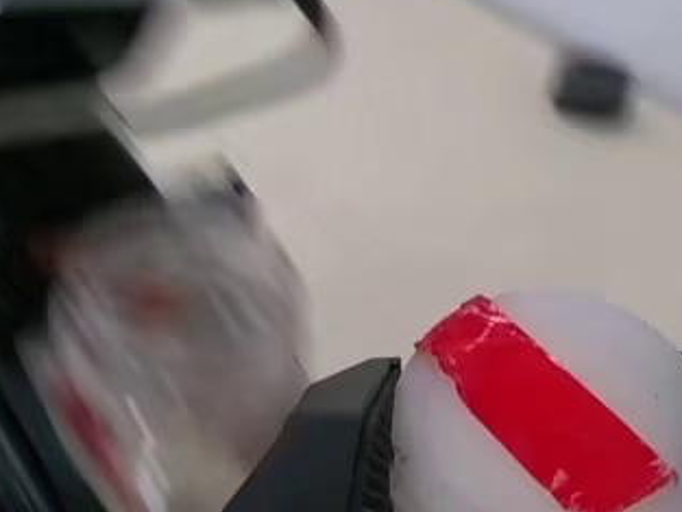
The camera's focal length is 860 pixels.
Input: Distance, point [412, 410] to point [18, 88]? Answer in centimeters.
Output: That's roughly 9.9 cm.
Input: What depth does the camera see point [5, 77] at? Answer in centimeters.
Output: Estimated at 14.9 cm.
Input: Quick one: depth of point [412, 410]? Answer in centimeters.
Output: Its depth is about 8.7 cm.
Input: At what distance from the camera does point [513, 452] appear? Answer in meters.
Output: The depth is 0.080 m.
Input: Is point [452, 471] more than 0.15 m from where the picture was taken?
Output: no
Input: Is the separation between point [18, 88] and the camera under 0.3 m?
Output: yes
